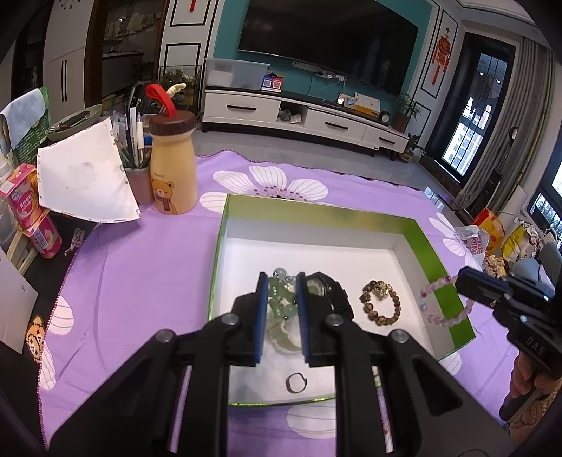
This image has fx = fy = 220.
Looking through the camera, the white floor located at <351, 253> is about 307mm away.
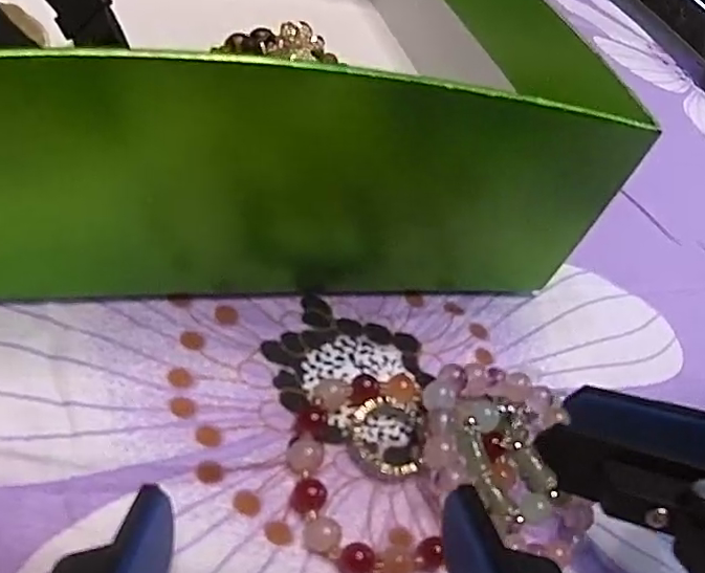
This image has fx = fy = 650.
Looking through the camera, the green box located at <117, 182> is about 128mm away.
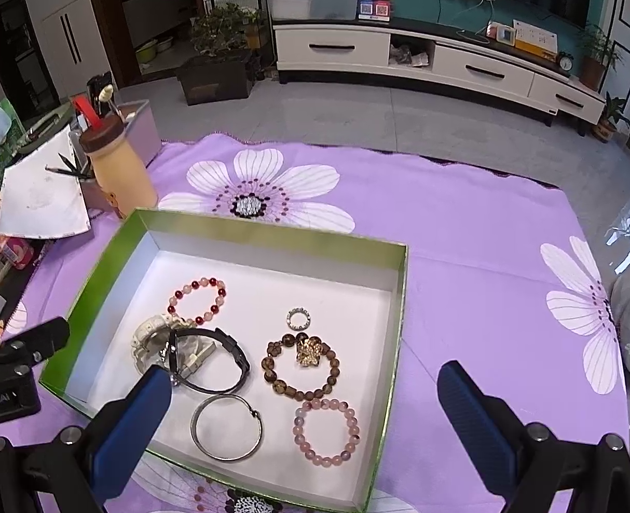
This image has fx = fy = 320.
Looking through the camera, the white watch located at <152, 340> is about 250mm away.
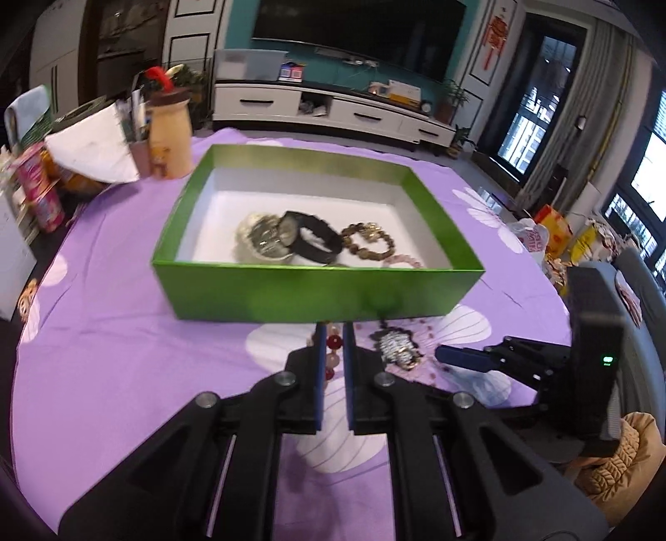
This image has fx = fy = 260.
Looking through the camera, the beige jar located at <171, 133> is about 276mm away.
